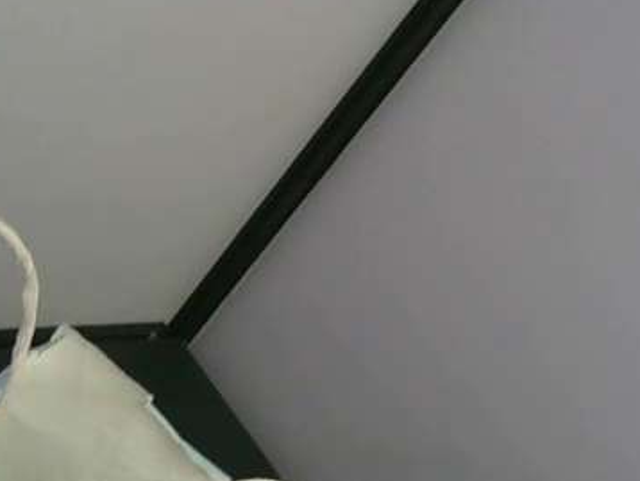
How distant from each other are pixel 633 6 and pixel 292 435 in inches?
23.01

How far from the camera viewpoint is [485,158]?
2.454ft

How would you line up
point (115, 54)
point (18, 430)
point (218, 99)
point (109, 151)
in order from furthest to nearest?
point (218, 99) → point (109, 151) → point (115, 54) → point (18, 430)

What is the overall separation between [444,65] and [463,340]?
29.7 centimetres

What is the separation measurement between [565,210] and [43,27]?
1.627ft

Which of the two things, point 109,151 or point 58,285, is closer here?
point 109,151

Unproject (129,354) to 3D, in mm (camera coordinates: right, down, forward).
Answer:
(-220, 132, 795)

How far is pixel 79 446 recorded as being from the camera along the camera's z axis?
333 mm

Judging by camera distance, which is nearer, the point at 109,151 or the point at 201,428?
the point at 109,151

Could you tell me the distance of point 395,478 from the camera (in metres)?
0.768

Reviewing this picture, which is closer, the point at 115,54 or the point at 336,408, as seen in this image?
the point at 115,54

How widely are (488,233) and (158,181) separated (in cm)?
34.2

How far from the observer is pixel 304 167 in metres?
0.833

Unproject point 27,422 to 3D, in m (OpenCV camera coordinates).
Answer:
(-0.143, 0.089, 0.332)

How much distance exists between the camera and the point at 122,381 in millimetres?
321

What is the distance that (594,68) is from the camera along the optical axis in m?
0.700

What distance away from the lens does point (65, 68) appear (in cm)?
53.3

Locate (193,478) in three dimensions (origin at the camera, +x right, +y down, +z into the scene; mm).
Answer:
(-61, 115, 328)

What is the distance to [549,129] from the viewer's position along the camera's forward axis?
0.717m

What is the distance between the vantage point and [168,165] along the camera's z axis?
0.693m

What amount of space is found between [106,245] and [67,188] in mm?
108

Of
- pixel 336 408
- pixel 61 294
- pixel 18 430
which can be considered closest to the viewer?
pixel 18 430

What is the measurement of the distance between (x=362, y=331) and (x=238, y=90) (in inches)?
11.97
